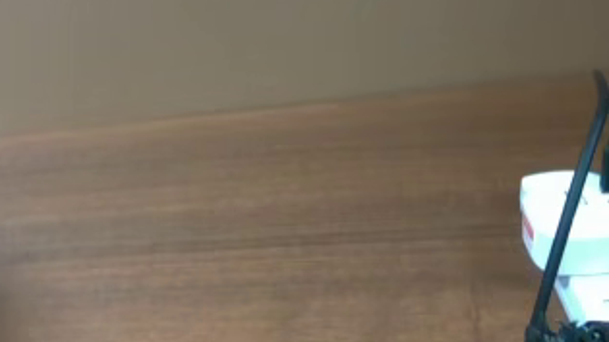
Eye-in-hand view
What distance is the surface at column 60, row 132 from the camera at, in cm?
65.0 cm
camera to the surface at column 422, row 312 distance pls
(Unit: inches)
14.2 in
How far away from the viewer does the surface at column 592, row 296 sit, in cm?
32.0 cm
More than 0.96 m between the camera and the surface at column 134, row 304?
No
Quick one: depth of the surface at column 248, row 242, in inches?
17.3 in
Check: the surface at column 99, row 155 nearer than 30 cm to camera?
No
